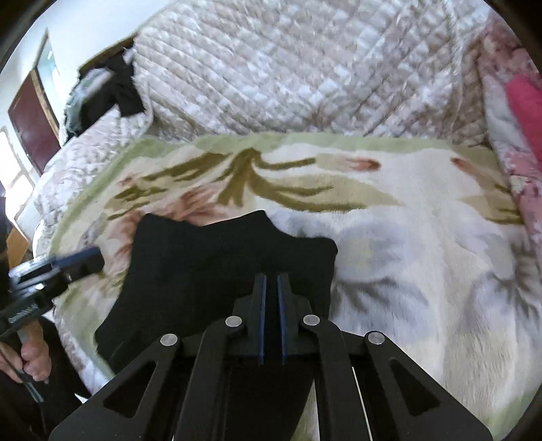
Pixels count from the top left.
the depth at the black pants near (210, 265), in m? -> 0.183m
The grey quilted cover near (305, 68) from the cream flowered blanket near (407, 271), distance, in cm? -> 38.9cm
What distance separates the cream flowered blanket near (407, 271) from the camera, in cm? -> 15.6cm
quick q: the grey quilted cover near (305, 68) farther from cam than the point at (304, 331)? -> Yes
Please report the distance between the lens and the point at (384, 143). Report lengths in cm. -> 30.1cm
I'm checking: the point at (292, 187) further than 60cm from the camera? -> No
